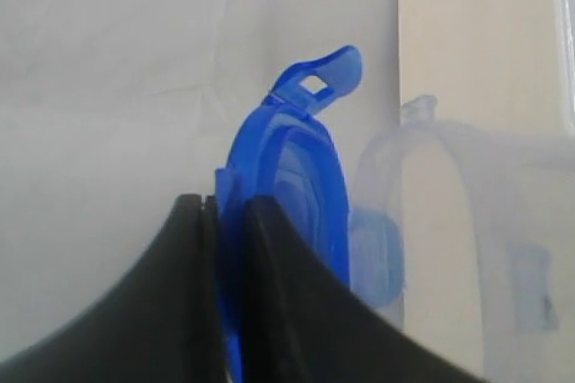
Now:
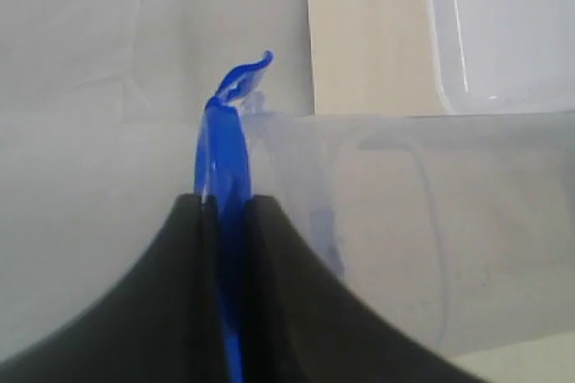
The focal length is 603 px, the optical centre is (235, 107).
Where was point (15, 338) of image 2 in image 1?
hidden
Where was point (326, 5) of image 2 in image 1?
[421, 23]
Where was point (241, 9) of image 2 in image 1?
[327, 23]
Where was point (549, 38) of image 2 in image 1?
out of view
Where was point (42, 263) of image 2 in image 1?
[110, 272]
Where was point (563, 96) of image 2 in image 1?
out of view
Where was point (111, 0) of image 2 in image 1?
[194, 8]
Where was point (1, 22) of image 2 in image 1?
[85, 25]
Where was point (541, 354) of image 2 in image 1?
out of view
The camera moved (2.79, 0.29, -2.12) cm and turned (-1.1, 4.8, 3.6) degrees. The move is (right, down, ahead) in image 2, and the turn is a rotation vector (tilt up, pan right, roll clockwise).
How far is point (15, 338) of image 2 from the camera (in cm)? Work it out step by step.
Match in image 1: hidden, so can't triangulate
Estimated depth ~ 52.7 cm
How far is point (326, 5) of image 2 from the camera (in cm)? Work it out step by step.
Match in image 1: (421, 23)
Lens distortion: small
With the camera's turn undone = (421, 23) rotated by (1.1, -4.8, -3.6) degrees = (362, 3)
Disparity in x = 362 - 326 = 36 px
Pixels from centre = 362 - 235 = 127 px
Depth = (focal length * move right - pixels from centre * move ahead) / disparity = (603 * 2.79 - 127 * (-2.12)) / 36 = (1682.37 - (-269.24)) / 36 = 1951.61 / 36 = 54.2 cm
